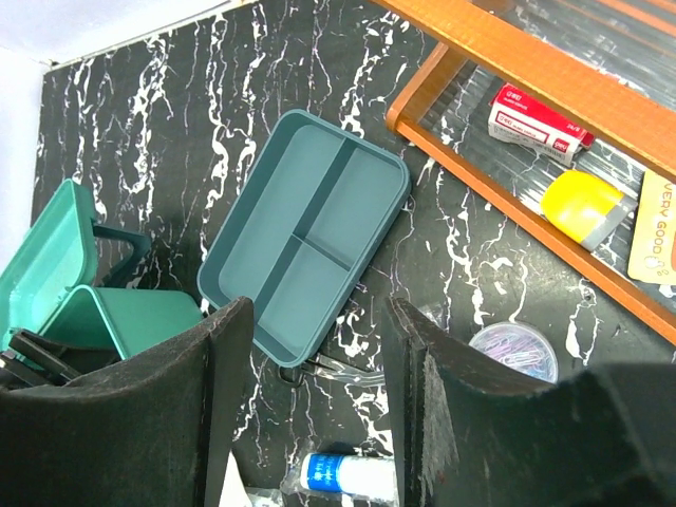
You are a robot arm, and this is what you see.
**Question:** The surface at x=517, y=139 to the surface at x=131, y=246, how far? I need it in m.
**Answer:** 0.440

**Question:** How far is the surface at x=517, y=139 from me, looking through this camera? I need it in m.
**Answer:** 0.323

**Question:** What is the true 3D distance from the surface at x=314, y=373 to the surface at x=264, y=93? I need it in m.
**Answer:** 0.306

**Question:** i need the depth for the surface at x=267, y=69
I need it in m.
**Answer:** 0.462

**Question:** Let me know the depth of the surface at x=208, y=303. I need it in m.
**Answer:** 0.472

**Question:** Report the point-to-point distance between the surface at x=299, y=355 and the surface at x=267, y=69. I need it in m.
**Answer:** 0.314

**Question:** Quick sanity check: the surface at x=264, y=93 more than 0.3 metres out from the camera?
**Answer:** Yes.

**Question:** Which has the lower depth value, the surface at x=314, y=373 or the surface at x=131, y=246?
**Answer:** surface at x=314, y=373

